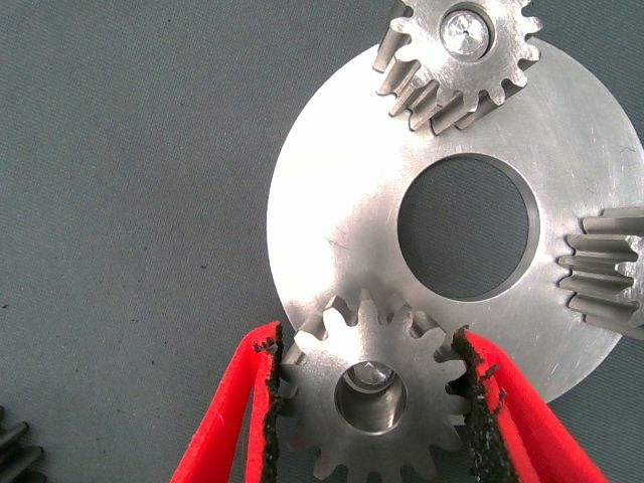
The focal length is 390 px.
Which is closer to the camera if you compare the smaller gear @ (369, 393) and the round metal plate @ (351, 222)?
The smaller gear.
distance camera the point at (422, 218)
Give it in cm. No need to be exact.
Approx. 14 cm.
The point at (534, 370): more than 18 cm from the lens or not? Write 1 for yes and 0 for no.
0
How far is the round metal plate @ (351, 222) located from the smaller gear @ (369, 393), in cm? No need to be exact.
Approx. 6 cm.
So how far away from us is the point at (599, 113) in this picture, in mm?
Approx. 135 mm.
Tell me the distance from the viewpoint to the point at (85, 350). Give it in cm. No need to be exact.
Approx. 13 cm.
